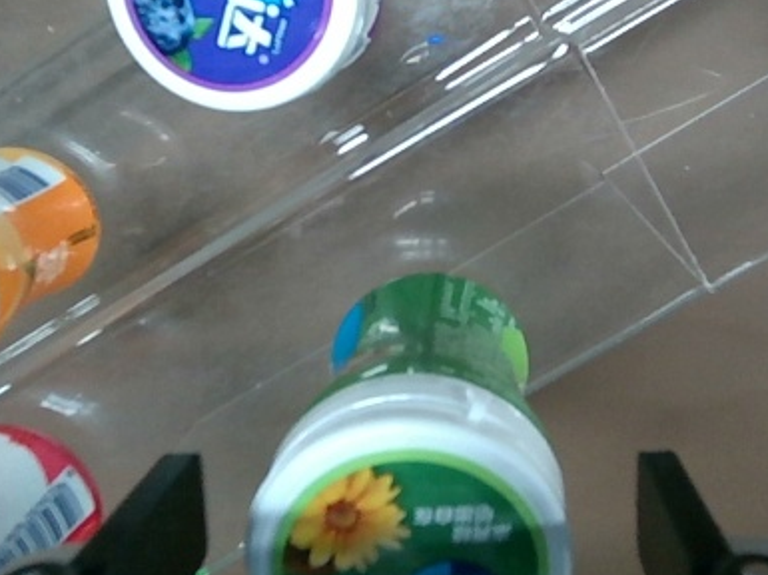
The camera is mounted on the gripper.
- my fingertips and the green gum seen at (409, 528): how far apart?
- roughly 3.1 centimetres
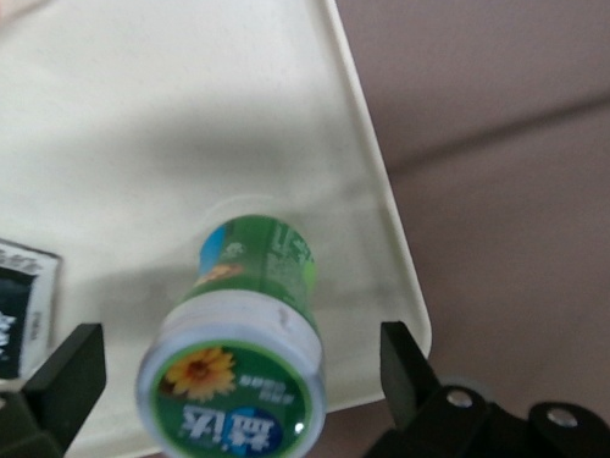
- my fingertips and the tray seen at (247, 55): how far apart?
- roughly 10.1 centimetres
